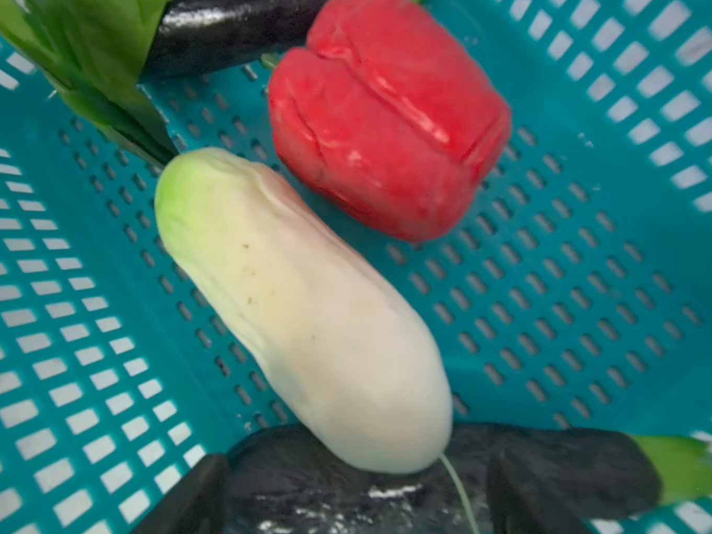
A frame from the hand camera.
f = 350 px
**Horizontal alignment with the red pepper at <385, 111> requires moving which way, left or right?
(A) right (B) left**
A

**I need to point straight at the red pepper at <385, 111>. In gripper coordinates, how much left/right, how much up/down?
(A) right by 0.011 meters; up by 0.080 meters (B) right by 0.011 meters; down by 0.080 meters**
A

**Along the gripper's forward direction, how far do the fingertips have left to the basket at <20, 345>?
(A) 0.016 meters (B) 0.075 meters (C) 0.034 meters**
C

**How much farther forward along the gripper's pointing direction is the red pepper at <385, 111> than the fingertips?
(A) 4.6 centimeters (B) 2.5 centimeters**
A

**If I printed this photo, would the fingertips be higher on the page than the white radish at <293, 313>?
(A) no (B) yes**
A

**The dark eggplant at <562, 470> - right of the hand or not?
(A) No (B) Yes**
B

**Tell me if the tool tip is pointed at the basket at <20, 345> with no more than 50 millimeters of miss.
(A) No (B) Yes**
A

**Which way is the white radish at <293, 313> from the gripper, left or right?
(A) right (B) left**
B

